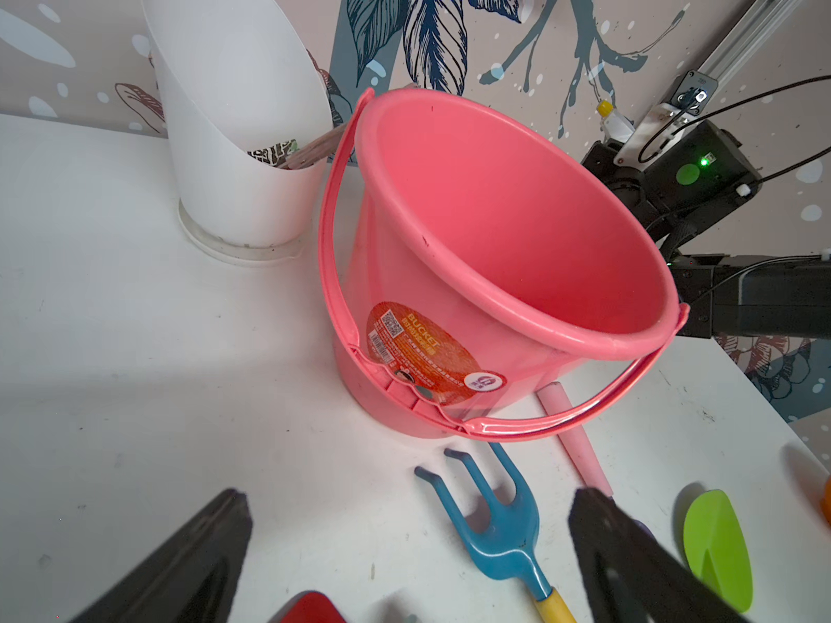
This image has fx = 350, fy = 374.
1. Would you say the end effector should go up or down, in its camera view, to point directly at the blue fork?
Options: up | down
down
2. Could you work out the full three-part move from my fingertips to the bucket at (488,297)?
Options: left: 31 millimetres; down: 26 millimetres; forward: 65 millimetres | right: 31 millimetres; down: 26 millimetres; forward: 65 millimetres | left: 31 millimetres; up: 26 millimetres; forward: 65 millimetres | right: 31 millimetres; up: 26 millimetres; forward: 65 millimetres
right: 31 millimetres; up: 26 millimetres; forward: 65 millimetres
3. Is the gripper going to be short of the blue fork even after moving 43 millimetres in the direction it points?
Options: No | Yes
Yes
